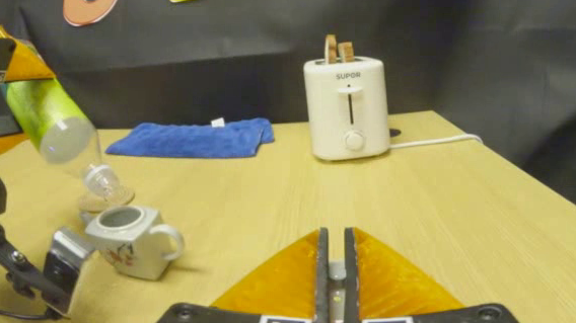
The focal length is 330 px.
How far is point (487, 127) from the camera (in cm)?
73.1
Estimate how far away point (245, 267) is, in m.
0.258
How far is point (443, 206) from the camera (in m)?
0.346
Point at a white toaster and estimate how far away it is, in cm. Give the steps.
Location: (345, 83)
Endpoints: (308, 111), (387, 104)
Apparent size = √((387 - 308)² + (111 - 104)²) = 79 px
Actual size ≈ 12.3 cm
Distance from the camera = focal length · actual size / apparent size = 330 · 12.3 / 79 = 51.4 cm
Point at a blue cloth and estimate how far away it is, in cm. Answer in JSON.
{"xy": [173, 142], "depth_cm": 64.4}
